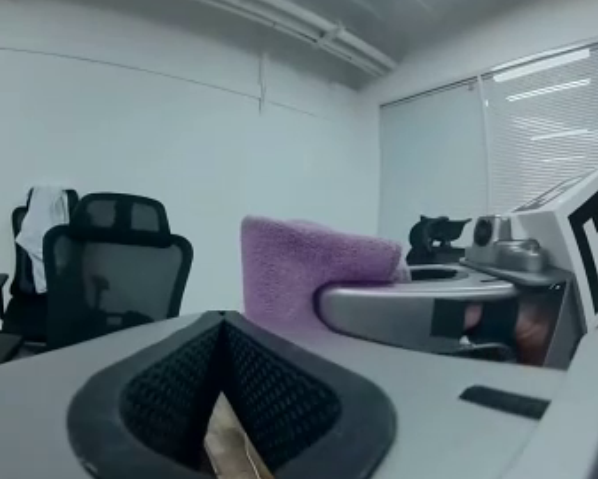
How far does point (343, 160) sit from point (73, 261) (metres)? About 2.6 m
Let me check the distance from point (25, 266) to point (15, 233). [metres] About 0.2 m
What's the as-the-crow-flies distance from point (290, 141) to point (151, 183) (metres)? About 1.3 m
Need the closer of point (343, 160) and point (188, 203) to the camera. Point (188, 203)
